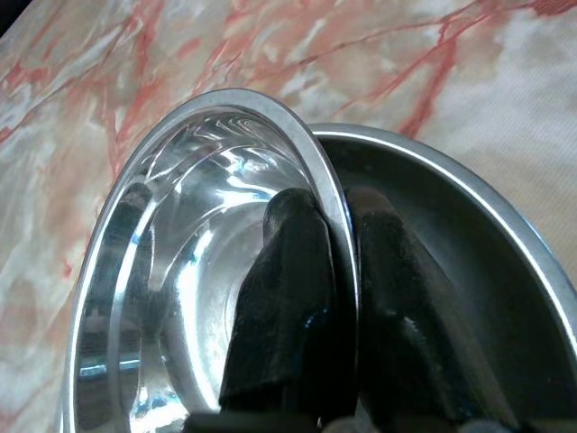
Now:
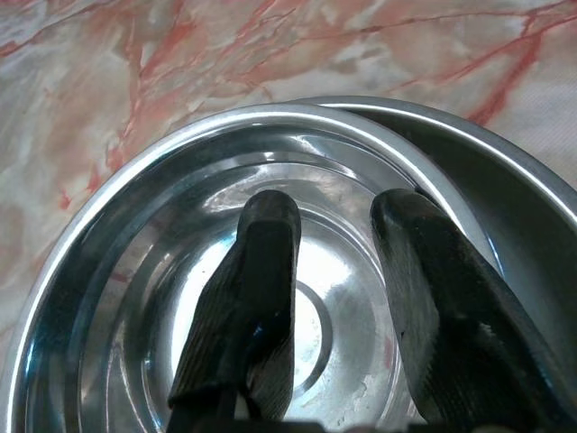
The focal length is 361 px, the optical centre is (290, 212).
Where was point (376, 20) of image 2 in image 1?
[311, 50]
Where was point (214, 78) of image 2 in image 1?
hidden
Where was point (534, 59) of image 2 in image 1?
[452, 64]
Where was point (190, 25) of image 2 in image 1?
[153, 85]
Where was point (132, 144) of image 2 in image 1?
hidden
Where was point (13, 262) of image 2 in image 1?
[31, 333]
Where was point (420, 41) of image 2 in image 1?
[352, 63]
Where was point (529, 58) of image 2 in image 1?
[448, 63]
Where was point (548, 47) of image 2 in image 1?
[463, 50]
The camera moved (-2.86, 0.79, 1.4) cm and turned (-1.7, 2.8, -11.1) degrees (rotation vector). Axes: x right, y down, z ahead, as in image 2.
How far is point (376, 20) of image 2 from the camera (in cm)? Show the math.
In image 1: (311, 50)
Lens distortion: small
With the camera's turn undone = (311, 50) rotated by (1.7, -2.8, 11.1) degrees = (326, 43)
Shift in x = 326 - 376 = -50 px
Pixels from centre = 326 - 290 = 36 px
Depth = (focal length · move right - pixels from centre · move ahead) / shift = (361 · (-2.86) - 36 · 1.4) / (-50) = (-1032.46 - 50.4) / (-50) = -1082.86 / (-50) = 21.7 cm
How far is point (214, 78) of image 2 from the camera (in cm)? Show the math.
In image 1: hidden, so can't triangulate
Estimated depth ≈ 24.6 cm
